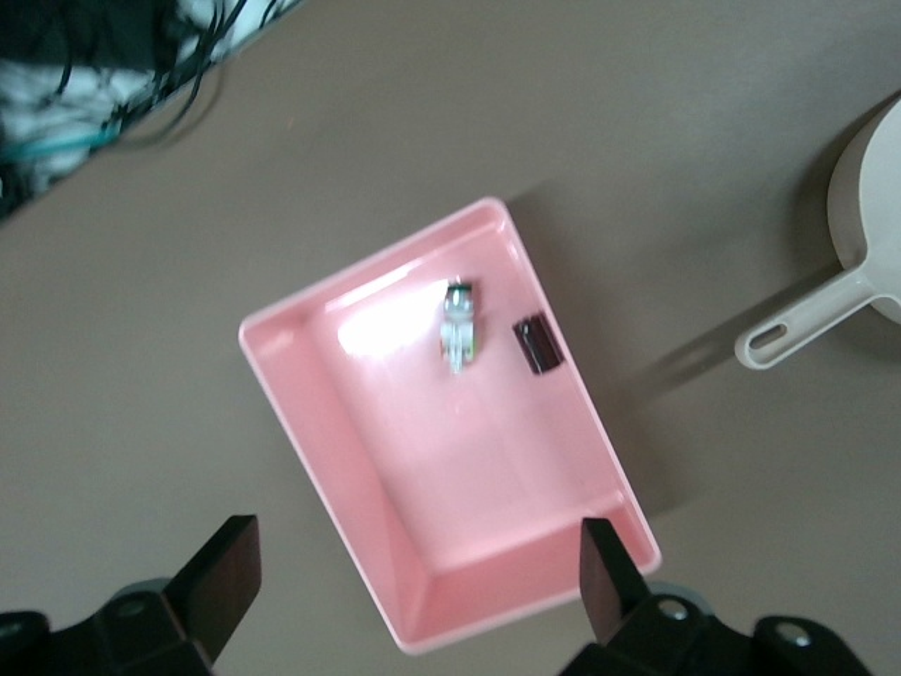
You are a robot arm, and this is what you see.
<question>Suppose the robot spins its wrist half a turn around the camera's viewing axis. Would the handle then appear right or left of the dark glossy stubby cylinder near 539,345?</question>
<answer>left</answer>
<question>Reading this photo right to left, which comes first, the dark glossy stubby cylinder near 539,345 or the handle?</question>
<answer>the handle</answer>
